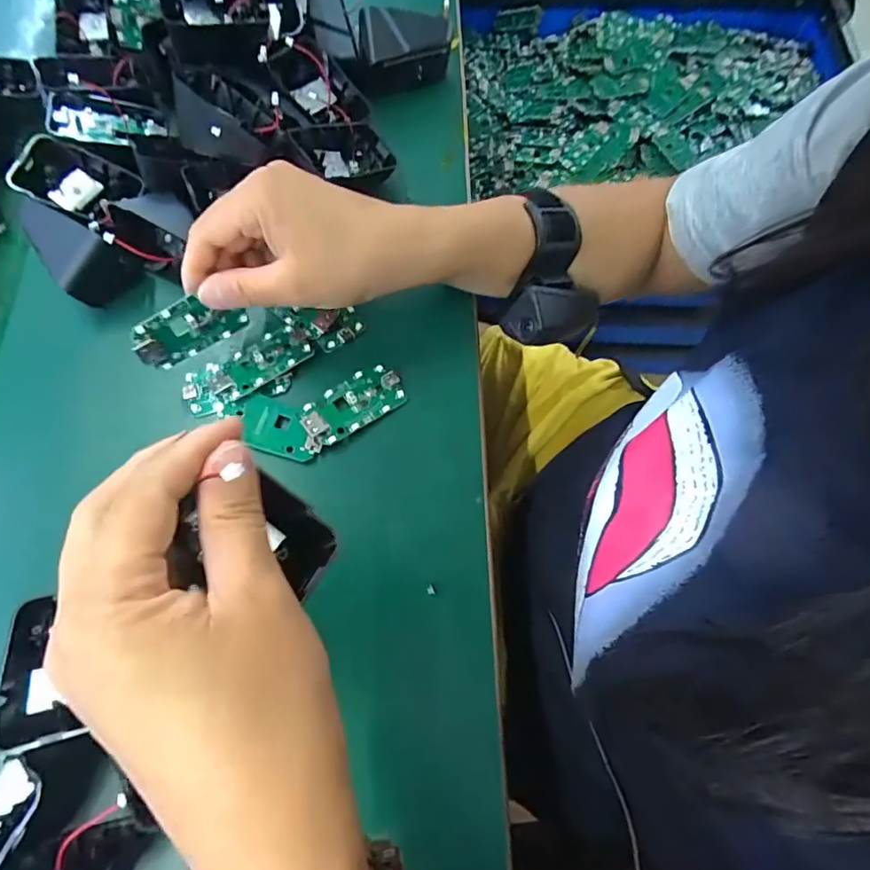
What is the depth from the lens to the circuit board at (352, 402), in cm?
29.3
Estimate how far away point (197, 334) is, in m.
0.28
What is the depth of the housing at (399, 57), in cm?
36.0
